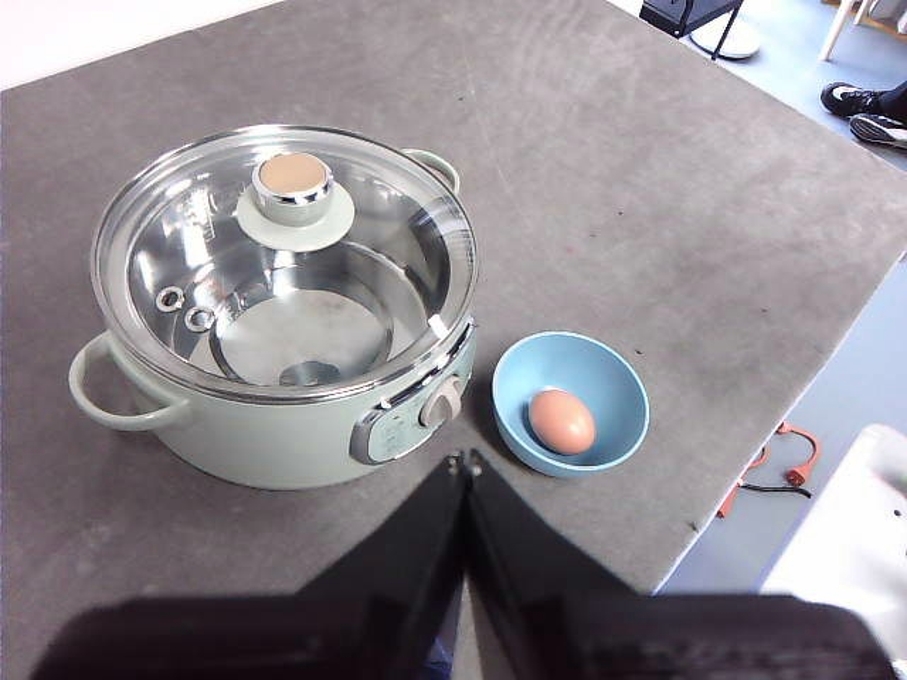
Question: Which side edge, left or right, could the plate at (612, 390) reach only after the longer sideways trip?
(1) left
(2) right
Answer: (1)

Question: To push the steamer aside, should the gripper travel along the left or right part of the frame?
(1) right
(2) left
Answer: (2)

